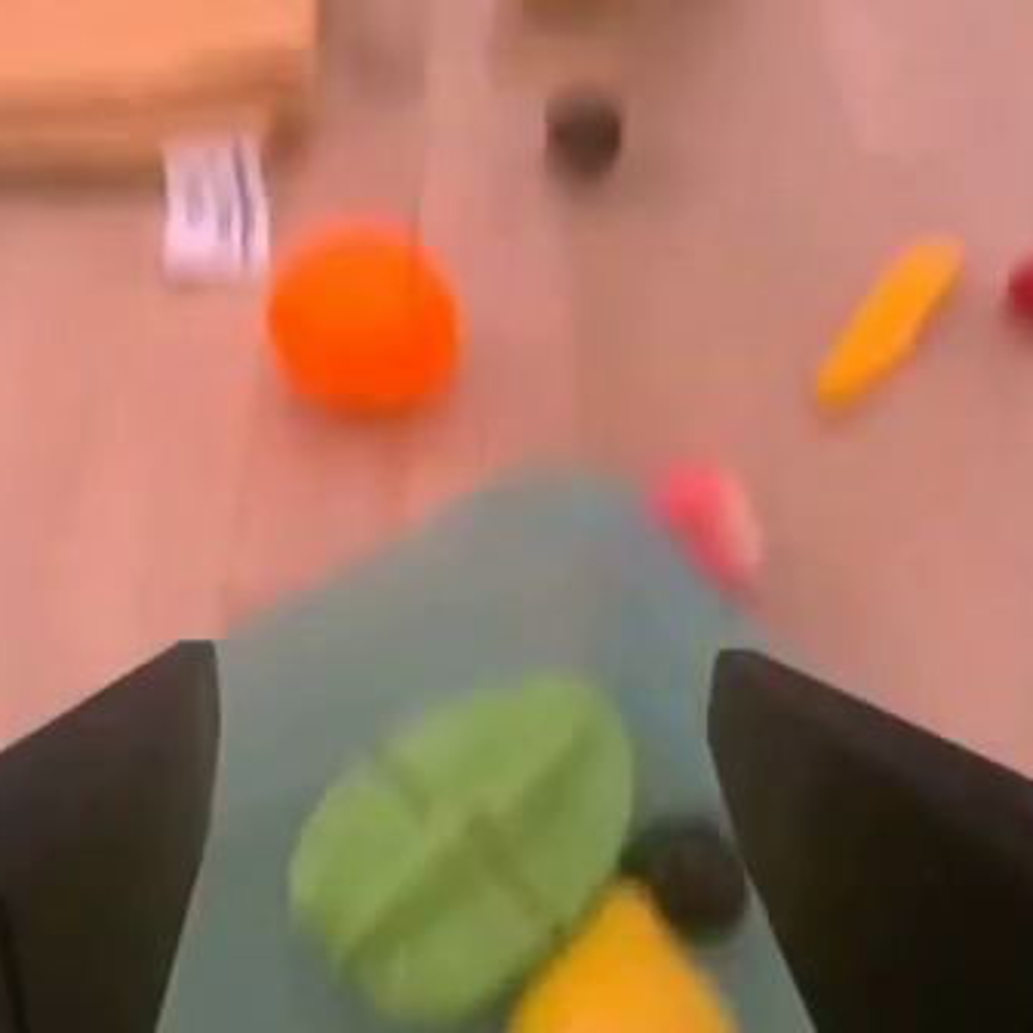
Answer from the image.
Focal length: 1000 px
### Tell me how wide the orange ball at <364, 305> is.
Around 5.1 cm

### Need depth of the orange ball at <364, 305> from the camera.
Around 26.2 cm

